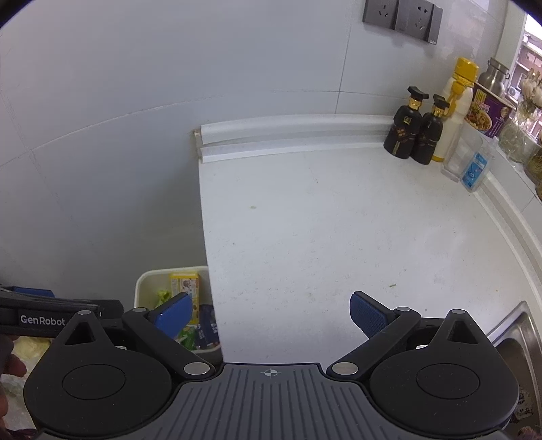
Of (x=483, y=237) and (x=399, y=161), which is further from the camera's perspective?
(x=399, y=161)

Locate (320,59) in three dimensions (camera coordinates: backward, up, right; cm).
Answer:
(-33.2, 27.8, 7.5)

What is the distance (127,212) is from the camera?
47.3 cm

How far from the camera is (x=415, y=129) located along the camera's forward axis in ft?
1.32

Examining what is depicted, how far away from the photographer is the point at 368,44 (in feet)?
1.04

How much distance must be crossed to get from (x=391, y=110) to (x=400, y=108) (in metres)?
0.04

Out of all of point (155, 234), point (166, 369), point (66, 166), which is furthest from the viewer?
point (155, 234)

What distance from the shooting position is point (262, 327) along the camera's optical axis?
254 mm

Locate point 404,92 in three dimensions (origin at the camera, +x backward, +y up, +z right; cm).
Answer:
(-40.4, 28.2, 26.2)

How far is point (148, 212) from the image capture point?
48.9 centimetres

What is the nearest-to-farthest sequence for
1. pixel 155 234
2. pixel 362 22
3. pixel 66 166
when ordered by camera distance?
pixel 362 22
pixel 66 166
pixel 155 234

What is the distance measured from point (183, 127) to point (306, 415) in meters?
0.42

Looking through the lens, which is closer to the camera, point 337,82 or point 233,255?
point 233,255

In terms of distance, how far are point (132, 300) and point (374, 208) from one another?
2.645ft

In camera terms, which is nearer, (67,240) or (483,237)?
(483,237)

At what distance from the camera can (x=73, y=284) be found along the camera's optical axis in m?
0.61

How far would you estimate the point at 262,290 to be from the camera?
280mm

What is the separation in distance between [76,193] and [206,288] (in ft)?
1.30

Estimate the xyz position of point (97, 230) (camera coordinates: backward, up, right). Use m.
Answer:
(-0.481, 0.006, -0.402)

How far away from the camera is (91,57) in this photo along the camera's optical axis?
225mm

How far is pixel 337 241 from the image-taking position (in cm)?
32.6

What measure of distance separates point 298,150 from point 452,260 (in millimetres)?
320

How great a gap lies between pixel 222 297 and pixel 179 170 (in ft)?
0.90
